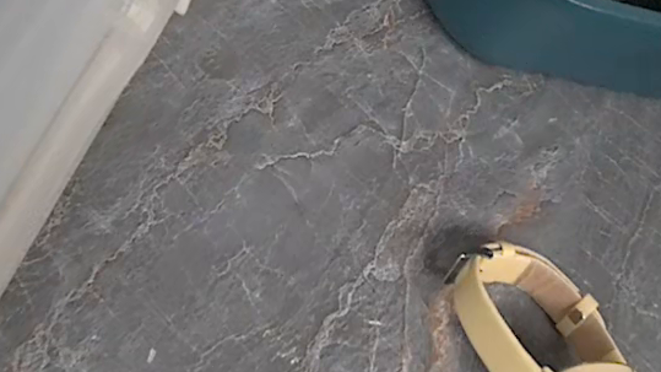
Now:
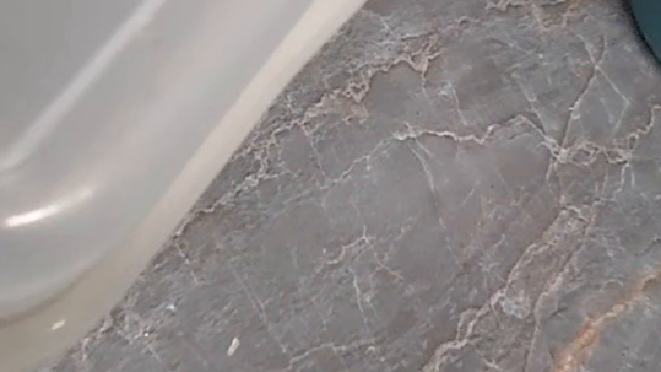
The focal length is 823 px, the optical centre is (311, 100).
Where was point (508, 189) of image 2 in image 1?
[361, 184]
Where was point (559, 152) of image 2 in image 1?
[401, 145]
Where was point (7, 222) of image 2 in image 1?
out of view
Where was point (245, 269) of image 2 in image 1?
[150, 295]
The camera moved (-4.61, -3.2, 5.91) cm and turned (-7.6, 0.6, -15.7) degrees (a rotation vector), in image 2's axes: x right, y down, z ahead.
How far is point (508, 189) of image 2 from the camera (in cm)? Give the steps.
Match in image 1: (361, 184)
Lens distortion: small
With the camera's turn undone = (361, 184) rotated by (7.6, -0.6, 15.7) degrees = (343, 85)
Parallax in x = 343 − 508 = -165 px
Pixels from centre = 343 − 311 = 32 px
Depth = (focal length × move right − pixels from centre × move ahead) / parallax = (823 × (-4.61) − 32 × 5.91) / (-165) = (-3794.03 − 189.12) / (-165) = -3983.15 / (-165) = 24.1 cm
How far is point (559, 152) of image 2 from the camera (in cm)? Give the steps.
Match in image 1: (401, 145)
Lens distortion: small
With the camera's turn undone = (401, 145) rotated by (7.6, -0.6, 15.7) degrees = (392, 59)
Parallax in x = 392 − 559 = -167 px
Pixels from centre = 392 − 311 = 81 px
Depth = (focal length × move right − pixels from centre × move ahead) / parallax = (823 × (-4.61) − 81 × 5.91) / (-167) = (-3794.03 − 478.71) / (-167) = -4272.74 / (-167) = 25.6 cm
